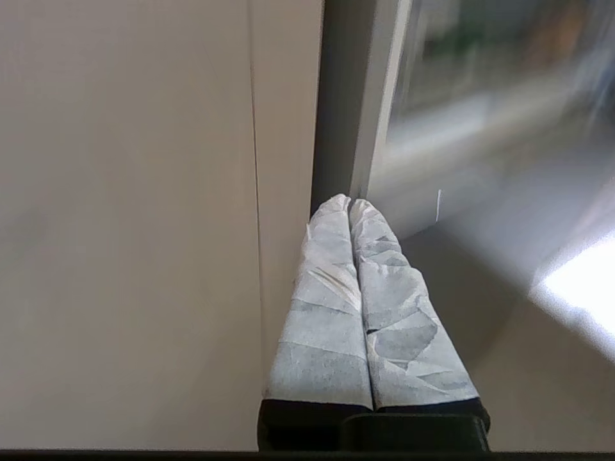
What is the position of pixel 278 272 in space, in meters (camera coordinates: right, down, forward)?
(-0.035, 0.051, 0.507)

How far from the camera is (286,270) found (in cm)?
50.6

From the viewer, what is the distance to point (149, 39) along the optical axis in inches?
12.06

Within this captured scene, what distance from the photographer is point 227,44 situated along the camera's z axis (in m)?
0.318

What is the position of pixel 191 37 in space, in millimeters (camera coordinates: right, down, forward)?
(-87, -144, 311)

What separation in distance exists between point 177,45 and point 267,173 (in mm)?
137

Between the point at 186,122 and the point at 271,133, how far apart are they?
74 mm

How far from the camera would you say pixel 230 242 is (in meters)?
0.464

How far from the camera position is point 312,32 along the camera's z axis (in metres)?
0.319

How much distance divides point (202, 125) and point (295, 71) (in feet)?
0.304

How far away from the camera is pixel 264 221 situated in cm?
44.8

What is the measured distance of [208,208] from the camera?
42.6 cm

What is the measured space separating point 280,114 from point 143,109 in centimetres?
11.3

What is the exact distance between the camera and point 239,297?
0.534 metres

